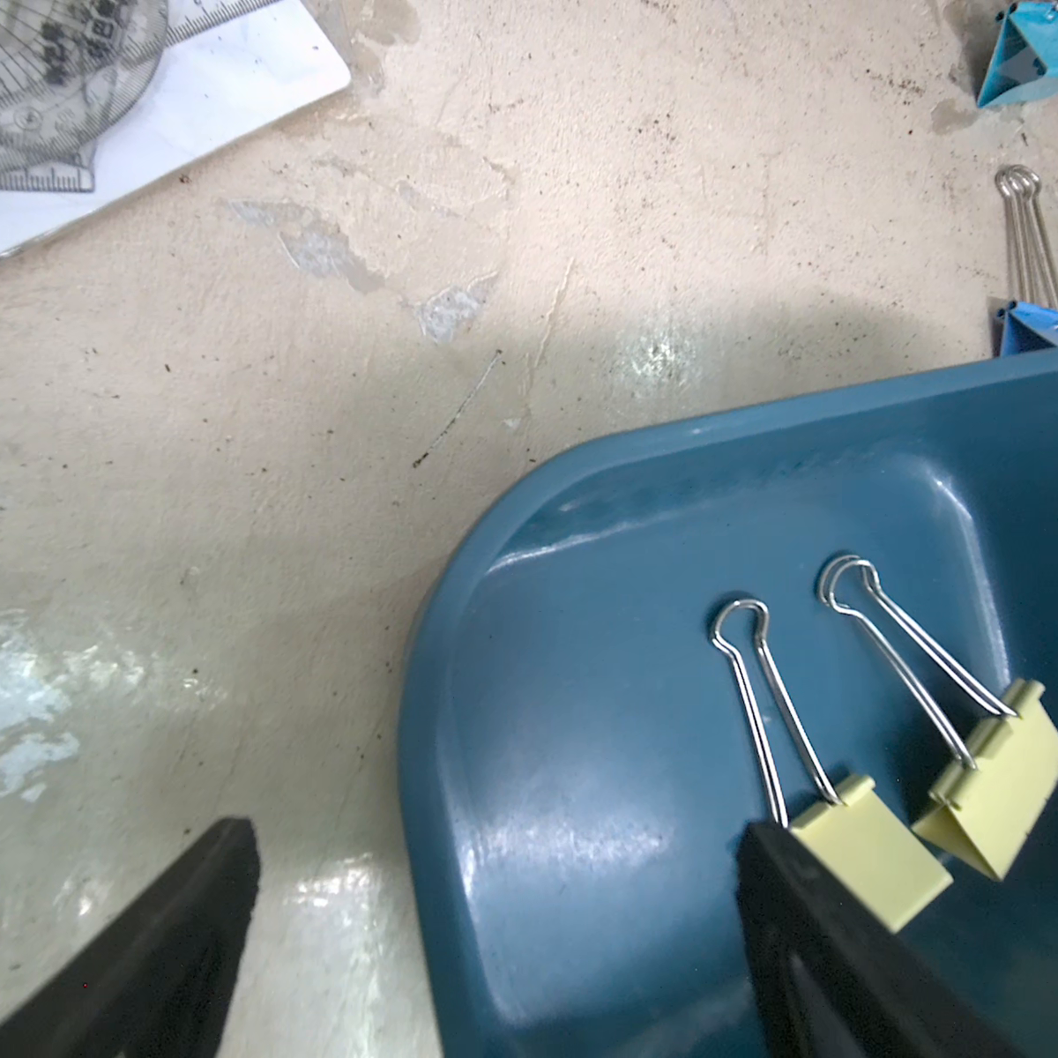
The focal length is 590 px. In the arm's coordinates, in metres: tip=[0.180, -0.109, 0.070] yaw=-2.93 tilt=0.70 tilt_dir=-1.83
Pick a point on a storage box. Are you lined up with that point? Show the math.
Storage box: at (556, 843)
Where the gripper would land if lowered vertically: (435, 768)
Error right in the picture ~ 0.031 m
Error up in the picture ~ -0.020 m
Picture right, in the arm's axes = (cos(yaw), sin(yaw)) = (cos(-2.93), sin(-2.93)) = (-0.978, -0.210)
Picture up, in the arm's axes = (-sin(yaw), cos(yaw)) = (0.210, -0.978)
Move = error right * picture right + error up * picture up = 0.031 * (-0.978, -0.210) + (-0.020) * (0.210, -0.978) = (-0.035, 0.013) m
New position = tip + move = (0.180, -0.109) + (-0.035, 0.013) = (0.145, -0.096) m
Length of the move = sqrt((-0.035)**2 + 0.013**2) = 0.037 m
Lined up (within 0.02 m)? 0.037 >= 0.02, so no
